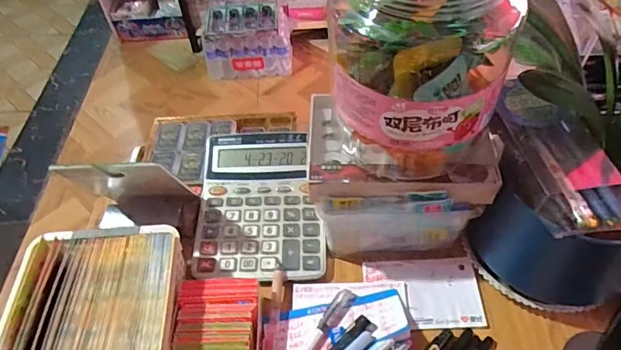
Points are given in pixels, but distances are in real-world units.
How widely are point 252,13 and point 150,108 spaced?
0.541 m

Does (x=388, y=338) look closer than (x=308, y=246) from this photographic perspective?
Yes

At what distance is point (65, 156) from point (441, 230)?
1544mm

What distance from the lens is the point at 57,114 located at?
172.4 centimetres

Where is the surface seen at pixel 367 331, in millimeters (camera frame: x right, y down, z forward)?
(58, 160, 474)

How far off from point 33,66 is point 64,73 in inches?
5.89

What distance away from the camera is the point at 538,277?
472mm

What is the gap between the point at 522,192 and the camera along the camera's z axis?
42.4cm

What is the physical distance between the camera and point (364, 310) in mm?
498

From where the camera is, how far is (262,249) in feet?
1.764

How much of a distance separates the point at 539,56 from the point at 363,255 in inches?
11.33

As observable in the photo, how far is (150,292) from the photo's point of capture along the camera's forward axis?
446 mm

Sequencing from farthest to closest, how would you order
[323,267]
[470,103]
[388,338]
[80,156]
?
[80,156]
[323,267]
[388,338]
[470,103]

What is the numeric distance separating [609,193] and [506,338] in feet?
0.614

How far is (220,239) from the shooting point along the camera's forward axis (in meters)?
0.549

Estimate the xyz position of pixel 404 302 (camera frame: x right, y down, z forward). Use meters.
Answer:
(0.102, 0.139, 0.505)

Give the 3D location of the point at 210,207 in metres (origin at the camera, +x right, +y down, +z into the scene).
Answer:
(-0.125, 0.041, 0.572)

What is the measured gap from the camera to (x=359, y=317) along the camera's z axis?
0.486 m

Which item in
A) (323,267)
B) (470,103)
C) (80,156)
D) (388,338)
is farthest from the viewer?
(80,156)

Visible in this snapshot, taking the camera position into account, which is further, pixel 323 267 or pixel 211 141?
pixel 211 141

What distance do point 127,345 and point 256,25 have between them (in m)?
1.513

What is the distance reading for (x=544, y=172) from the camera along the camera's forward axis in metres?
0.407

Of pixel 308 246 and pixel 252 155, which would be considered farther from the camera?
pixel 252 155
